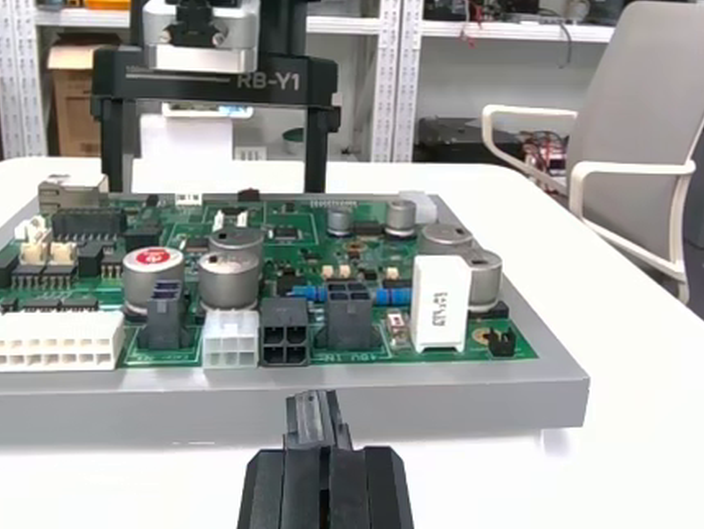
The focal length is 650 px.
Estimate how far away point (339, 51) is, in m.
2.843
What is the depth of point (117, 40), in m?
2.510
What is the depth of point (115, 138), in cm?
33.7
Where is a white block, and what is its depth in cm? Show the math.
Position in the image: (441, 295)
Opposite edges: (438, 347), (443, 255)
Apparent size = sqrt((443 - 438)^2 + (347 - 255)^2) = 92 px
True size ≈ 2.7 cm
Depth = focal length * true size / apparent size = 650 * 2.7 / 92 = 19.1 cm
